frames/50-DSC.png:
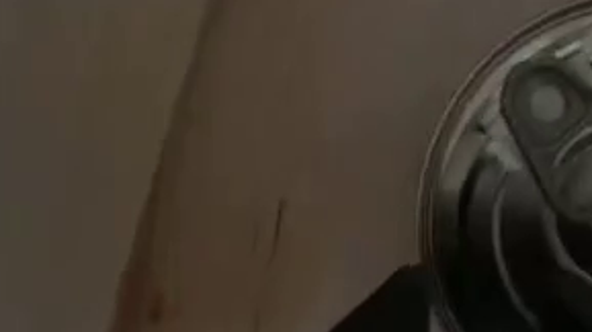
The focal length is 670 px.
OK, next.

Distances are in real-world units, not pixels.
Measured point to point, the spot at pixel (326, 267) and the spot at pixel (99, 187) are 0.06 m apart.
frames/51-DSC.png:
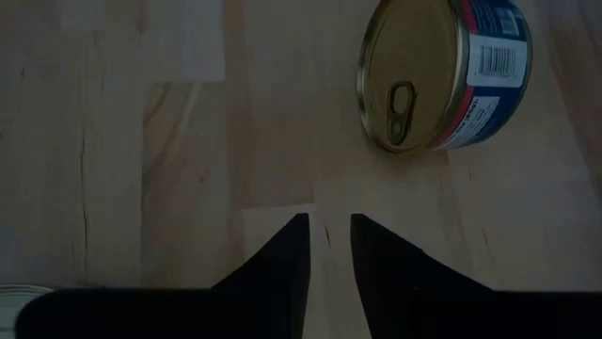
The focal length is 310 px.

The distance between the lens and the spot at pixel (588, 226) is 0.21 m.
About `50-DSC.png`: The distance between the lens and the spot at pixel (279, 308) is 0.16 m.
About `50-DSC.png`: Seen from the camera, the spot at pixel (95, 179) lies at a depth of 0.16 m.
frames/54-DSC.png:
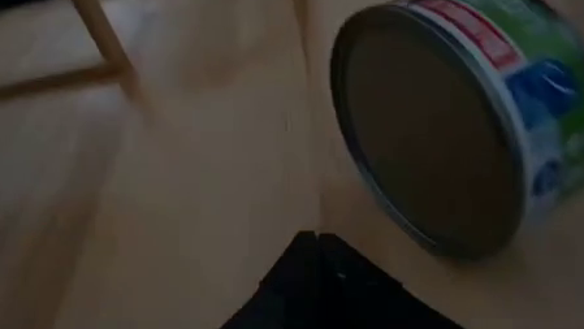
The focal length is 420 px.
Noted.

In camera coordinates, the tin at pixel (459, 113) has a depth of 0.11 m.
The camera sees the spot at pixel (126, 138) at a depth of 0.24 m.
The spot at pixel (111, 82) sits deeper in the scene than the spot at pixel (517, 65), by 0.20 m.
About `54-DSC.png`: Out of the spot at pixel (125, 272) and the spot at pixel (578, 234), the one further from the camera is the spot at pixel (125, 272).
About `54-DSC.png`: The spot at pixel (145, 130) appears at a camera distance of 0.25 m.
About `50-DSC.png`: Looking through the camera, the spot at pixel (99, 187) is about 0.16 m away.
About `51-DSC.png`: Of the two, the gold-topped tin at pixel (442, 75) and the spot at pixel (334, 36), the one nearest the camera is the gold-topped tin at pixel (442, 75).
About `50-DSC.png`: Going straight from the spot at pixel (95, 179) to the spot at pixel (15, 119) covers 0.02 m.
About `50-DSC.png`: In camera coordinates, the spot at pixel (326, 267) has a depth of 0.16 m.
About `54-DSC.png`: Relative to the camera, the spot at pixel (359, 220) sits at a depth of 0.17 m.
